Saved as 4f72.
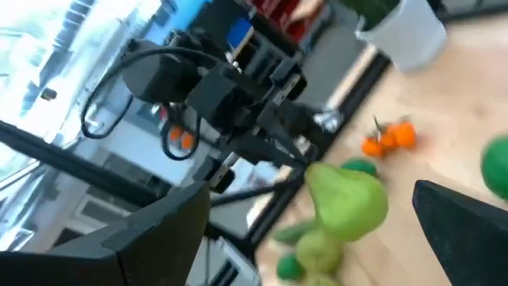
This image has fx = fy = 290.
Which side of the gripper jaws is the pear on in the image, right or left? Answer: right
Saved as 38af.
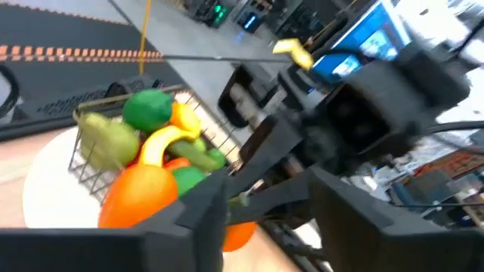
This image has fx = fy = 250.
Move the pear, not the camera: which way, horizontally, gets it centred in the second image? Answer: right
